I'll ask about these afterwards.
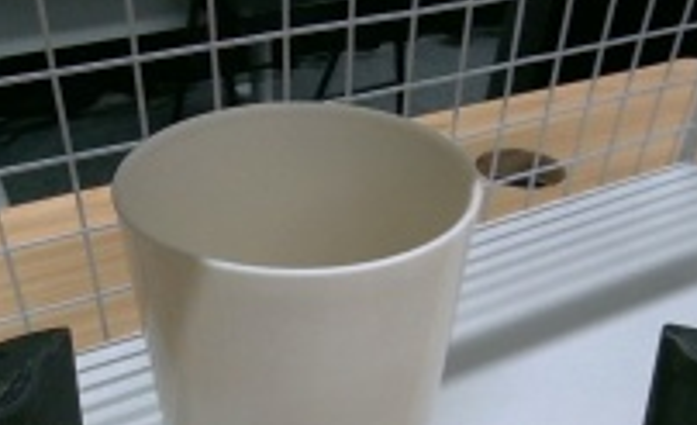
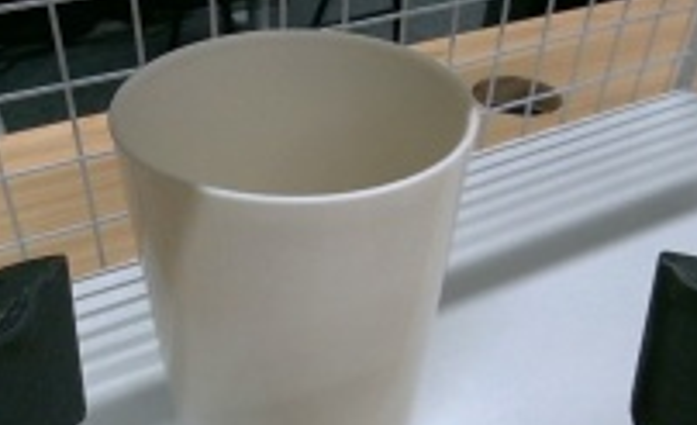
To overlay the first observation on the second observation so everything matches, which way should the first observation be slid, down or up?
up
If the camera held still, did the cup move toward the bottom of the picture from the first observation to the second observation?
no
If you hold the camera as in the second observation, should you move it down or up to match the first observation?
up
